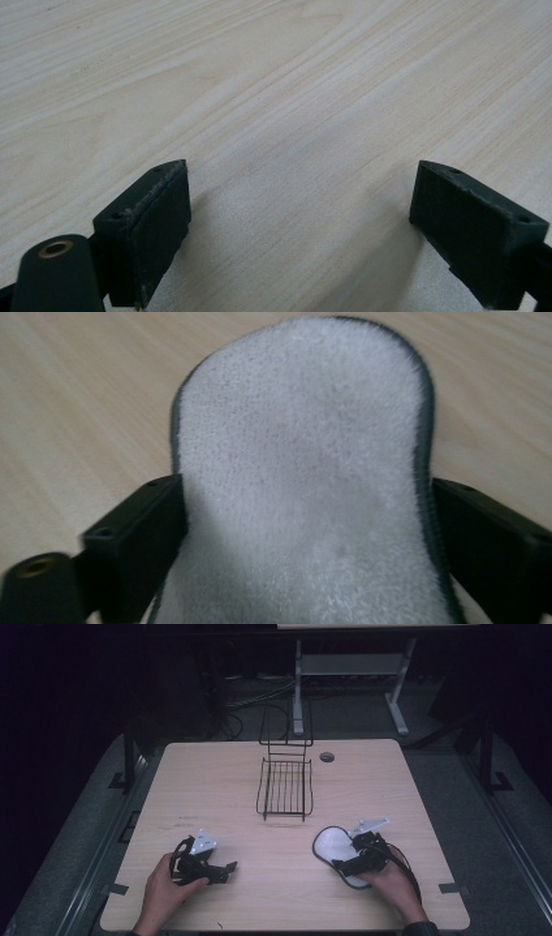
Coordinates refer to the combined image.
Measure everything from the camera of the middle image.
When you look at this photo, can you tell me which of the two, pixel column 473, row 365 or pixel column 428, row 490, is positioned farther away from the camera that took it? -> Pixel column 473, row 365 is the more distant one.
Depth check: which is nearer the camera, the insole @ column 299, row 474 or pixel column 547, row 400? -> Should be the insole @ column 299, row 474.
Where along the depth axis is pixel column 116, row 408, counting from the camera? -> 12.7 cm, roughly.
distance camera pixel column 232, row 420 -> About 10.2 cm from the camera.
